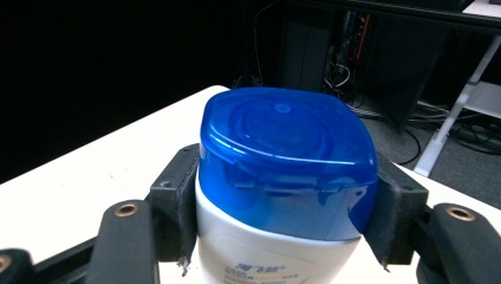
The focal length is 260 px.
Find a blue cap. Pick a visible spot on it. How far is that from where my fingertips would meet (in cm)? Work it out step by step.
Where the fingertips would meet: pixel (270, 156), depth ≈ 11.2 cm
Blue cap: pixel (287, 174), depth ≈ 6.3 cm
Ahead = object depth - fingertip depth = 6.3 - 11.2 = -4.9 cm
Right of the fingertips ≈ 0.0 cm
Down from the fingertips ≈ 0.1 cm
Total distance = sqrt(ahead^2 + right^2 + down^2) = sqrt((-4.9)^2 + 0.0^2 + 0.1^2) = 4.9 cm
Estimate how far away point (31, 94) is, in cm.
74.7
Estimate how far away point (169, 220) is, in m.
0.072
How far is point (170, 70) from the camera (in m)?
1.101
